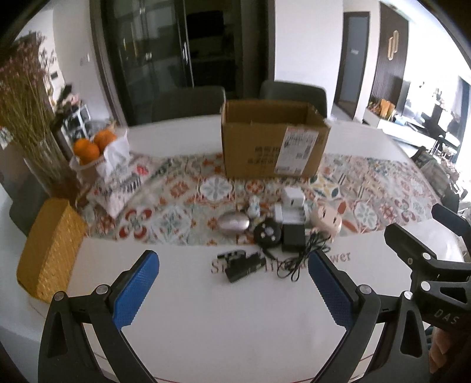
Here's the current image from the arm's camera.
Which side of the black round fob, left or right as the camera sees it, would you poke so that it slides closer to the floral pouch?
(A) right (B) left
A

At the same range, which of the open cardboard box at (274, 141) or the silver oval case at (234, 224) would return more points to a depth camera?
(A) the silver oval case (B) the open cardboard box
B

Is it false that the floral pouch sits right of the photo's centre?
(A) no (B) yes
B

